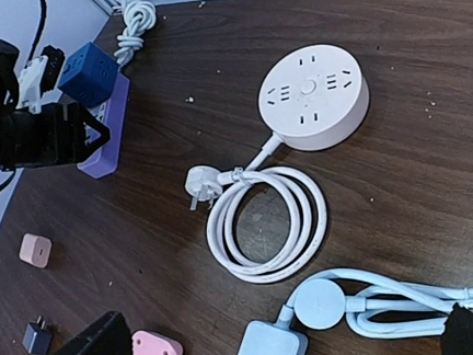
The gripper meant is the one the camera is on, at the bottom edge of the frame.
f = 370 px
Input: How big is the sideways gap from the hand to the blue cube socket @ [90, 73], and which way?
Output: It's 252 millimetres left.
Input: If the hand keeps moving straight where it points, how far until the fingertips are level with the blue cube socket @ [90, 73]?
Output: 372 millimetres more.
